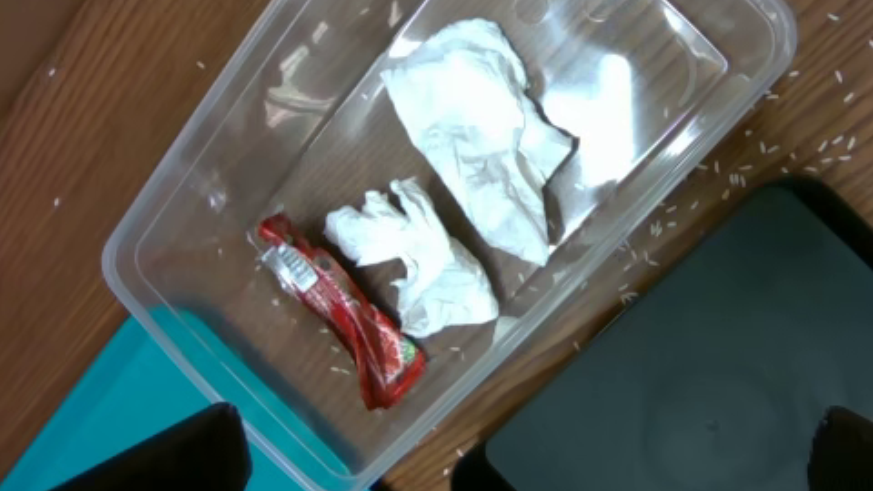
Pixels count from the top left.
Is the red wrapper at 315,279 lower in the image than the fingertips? no
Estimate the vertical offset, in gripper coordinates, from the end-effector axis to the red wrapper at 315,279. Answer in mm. 113 down
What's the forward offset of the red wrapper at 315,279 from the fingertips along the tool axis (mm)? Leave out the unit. 245
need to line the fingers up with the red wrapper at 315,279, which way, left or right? left
